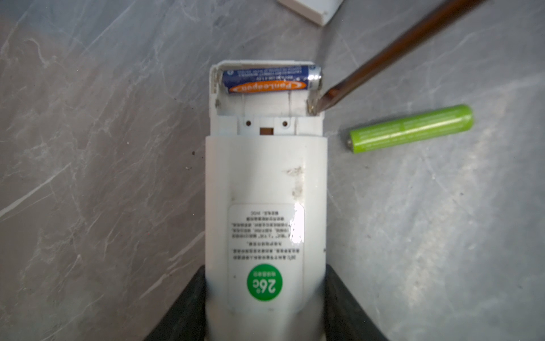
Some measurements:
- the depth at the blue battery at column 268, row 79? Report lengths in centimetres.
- 8.5 cm
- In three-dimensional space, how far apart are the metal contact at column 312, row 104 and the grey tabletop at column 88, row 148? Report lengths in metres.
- 0.170 m
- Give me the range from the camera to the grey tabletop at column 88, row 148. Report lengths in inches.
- 5.8 in
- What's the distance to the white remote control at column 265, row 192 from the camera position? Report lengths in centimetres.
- 8.0 cm
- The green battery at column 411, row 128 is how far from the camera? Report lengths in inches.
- 3.0 in
